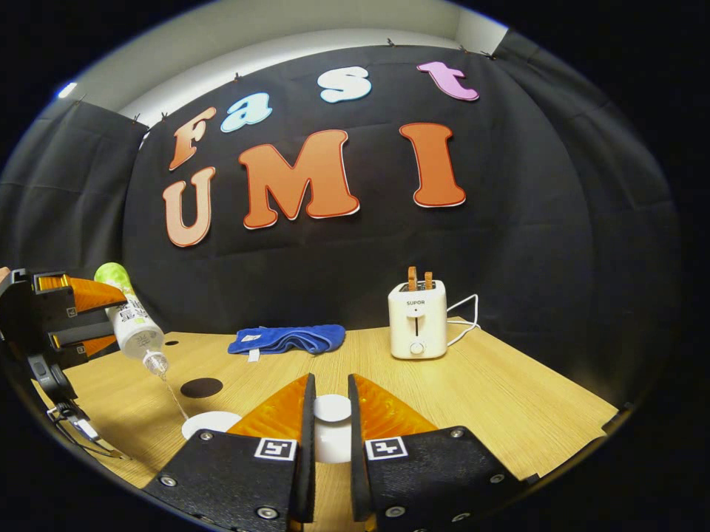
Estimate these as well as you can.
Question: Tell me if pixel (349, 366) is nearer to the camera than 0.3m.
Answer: Nope.

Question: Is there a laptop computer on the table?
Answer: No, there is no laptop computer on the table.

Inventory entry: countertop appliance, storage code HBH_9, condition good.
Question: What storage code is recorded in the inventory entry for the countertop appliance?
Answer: The recorded storage code is HBH_9.

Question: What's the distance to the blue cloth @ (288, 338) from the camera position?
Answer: Approximately 0.569m.

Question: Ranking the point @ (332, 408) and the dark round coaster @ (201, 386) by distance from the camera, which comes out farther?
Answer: The dark round coaster.

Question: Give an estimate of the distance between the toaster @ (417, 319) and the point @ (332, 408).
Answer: Approximately 0.347m.

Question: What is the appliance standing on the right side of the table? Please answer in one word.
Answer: Toaster

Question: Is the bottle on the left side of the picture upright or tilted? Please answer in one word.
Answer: Tilted

